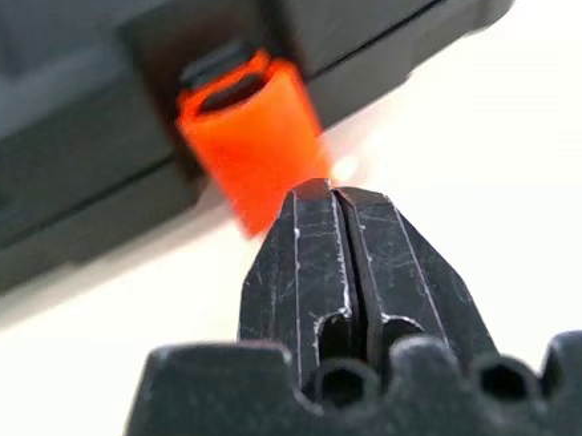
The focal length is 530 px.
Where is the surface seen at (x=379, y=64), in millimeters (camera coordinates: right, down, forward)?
(26, -44, 149)

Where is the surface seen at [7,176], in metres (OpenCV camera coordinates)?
(-0.061, -0.009, 0.113)

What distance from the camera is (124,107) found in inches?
4.53

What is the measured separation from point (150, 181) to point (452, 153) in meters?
0.09

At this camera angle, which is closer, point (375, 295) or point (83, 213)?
point (375, 295)

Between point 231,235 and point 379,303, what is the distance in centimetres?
8.8

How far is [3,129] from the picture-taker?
0.351 ft

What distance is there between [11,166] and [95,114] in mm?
21

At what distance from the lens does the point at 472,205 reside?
0.14m

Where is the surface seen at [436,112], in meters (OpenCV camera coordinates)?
(0.045, -0.033, 0.161)

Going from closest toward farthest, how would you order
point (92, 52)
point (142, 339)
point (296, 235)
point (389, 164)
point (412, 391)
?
point (412, 391)
point (296, 235)
point (92, 52)
point (142, 339)
point (389, 164)

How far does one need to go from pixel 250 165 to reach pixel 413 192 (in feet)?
0.16

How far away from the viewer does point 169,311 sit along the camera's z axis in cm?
13.6

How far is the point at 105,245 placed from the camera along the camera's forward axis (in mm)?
144

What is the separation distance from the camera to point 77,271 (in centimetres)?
14.9

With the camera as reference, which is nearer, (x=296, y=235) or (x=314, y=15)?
(x=296, y=235)

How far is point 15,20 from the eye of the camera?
0.12m

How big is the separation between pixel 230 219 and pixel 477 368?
9.9cm

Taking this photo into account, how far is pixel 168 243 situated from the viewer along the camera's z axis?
0.15m

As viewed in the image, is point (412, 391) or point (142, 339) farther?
point (142, 339)

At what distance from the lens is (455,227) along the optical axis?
140 millimetres

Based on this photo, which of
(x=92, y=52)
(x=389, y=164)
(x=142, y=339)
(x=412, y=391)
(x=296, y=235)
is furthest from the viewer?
(x=389, y=164)
